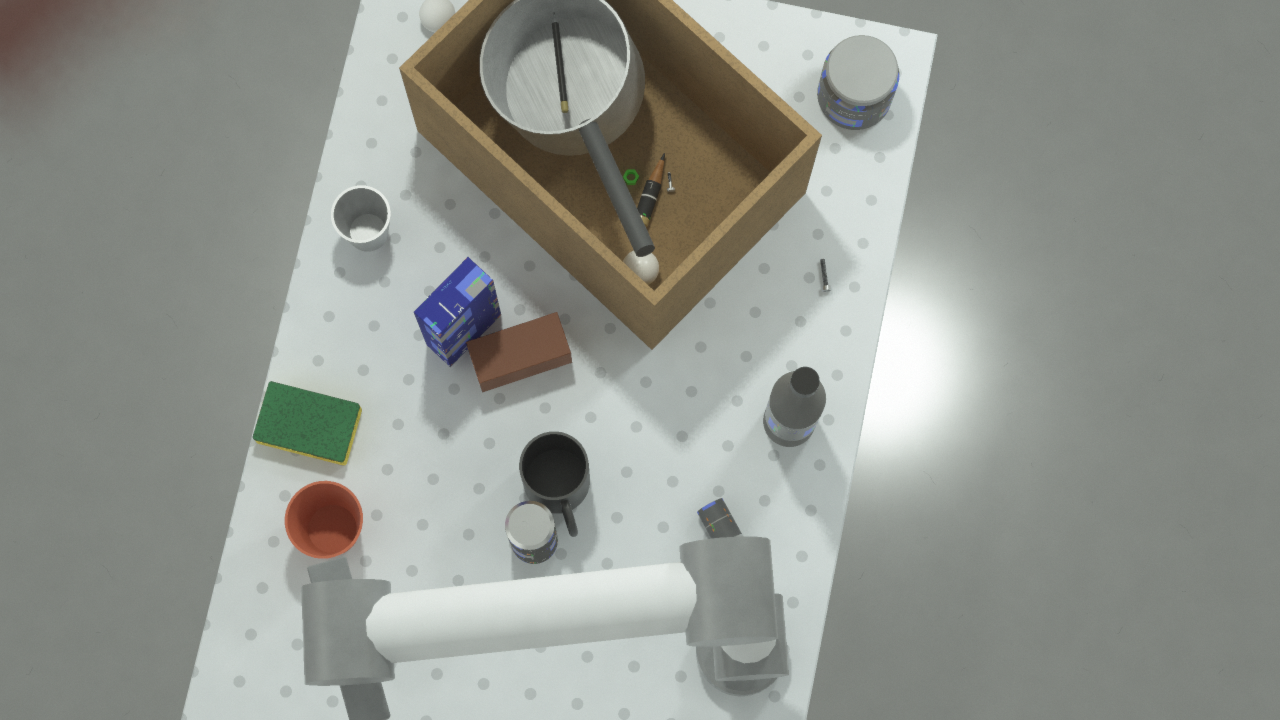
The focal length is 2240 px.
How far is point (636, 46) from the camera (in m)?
2.63
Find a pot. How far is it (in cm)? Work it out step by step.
Pixel: (589, 81)
Edges: (554, 153), (643, 67)
Apparent size = √((643 - 554)² + (153 - 67)²) = 124 px
Physical size ≈ 13.7 cm
Depth = focal length · physical size / apparent size = 2240 · 13.7 / 124 = 247.5 cm
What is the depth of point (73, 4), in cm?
342.9
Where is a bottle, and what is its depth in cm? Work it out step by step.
Pixel: (794, 407)
Edges: (769, 397), (820, 414)
Apparent size = √((820 - 769)² + (414 - 397)²) = 54 px
Physical size ≈ 5.8 cm
Depth = focal length · physical size / apparent size = 2240 · 5.8 / 54 = 240.6 cm
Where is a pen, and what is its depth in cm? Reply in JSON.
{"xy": [559, 65], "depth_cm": 251.2}
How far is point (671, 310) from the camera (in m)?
2.47
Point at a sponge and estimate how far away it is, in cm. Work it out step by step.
Pixel: (307, 423)
Edges: (260, 411), (354, 435)
Apparent size = √((354 - 260)² + (435 - 411)²) = 97 px
Physical size ≈ 11.0 cm
Depth = focal length · physical size / apparent size = 2240 · 11.0 / 97 = 254.0 cm
